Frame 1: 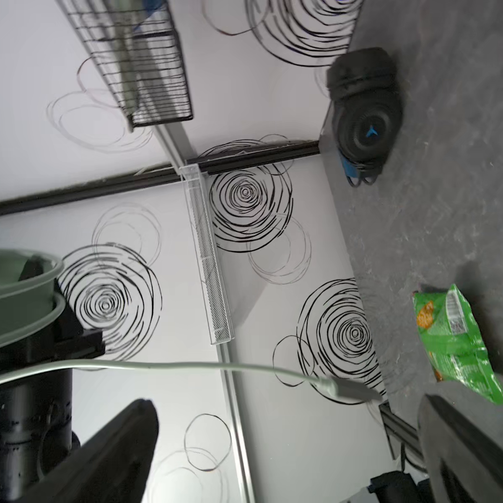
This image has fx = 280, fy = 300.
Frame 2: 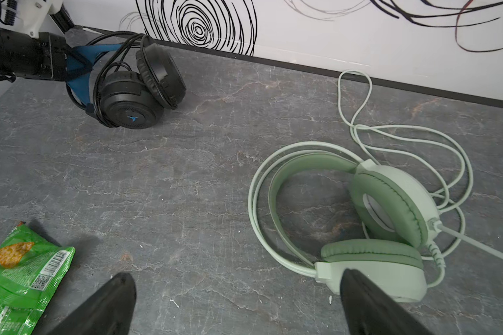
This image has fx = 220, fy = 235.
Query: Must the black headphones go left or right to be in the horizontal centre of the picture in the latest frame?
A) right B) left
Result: A
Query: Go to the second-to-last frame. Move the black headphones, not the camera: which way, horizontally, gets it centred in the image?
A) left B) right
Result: A
